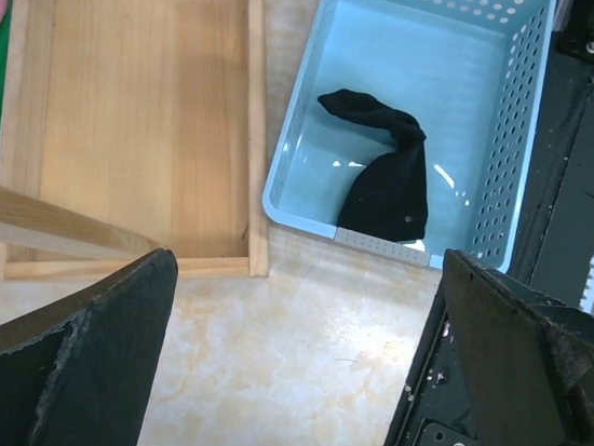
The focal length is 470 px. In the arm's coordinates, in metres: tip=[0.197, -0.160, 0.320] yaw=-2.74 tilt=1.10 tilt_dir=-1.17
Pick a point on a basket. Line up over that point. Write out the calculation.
Basket: pixel (426, 41)
Where the gripper would land: (307, 296)
Gap right in the picture ≈ 0.126 m
Gap up in the picture ≈ 0.271 m
Picture right, in the arm's axes = (cos(yaw), sin(yaw)) = (cos(-2.74), sin(-2.74)) = (-0.920, -0.391)
Picture up, in the arm's axes = (-sin(yaw), cos(yaw)) = (0.391, -0.920)
Move = gap right · picture right + gap up · picture up = 0.126 · (-0.920, -0.391) + 0.271 · (0.391, -0.920) = (-0.010, -0.299) m
New position = tip + move = (0.197, -0.160) + (-0.010, -0.299) = (0.187, -0.459) m
Distance to move = √((-0.010)² + (-0.299)²) = 0.299 m
Lined up before moving (within 0.02 m)? 0.299 ≥ 0.02, so no
